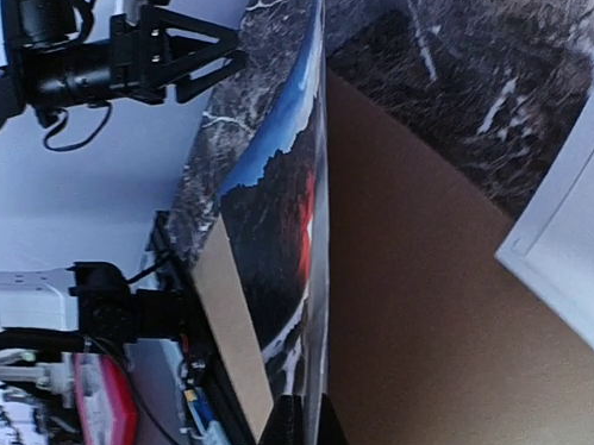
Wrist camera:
> Of the spot at (70,378) and the spot at (127,419), which has the smaller depth?
the spot at (127,419)
> How far apart are the spot at (176,362) and the spot at (127,419) in real space, point to point? [centimeters] Roughly is fine. Spell it out.
twenty-three centimetres
> What's the camera depth reading for the spot at (176,362)? [centimeters] Roughly is fine. Spell it out.
fifty-two centimetres
> Say the depth of the spot at (551,93). [centimeters] Roughly is fine. Spell it out.
nineteen centimetres
> Assess if the spot at (194,227) is at a larger distance from the camera than the spot at (506,77).
yep
> Compute the depth of the spot at (400,267) in camera coordinates. [centimeters] Roughly is fine. Spell it out.
twenty-six centimetres
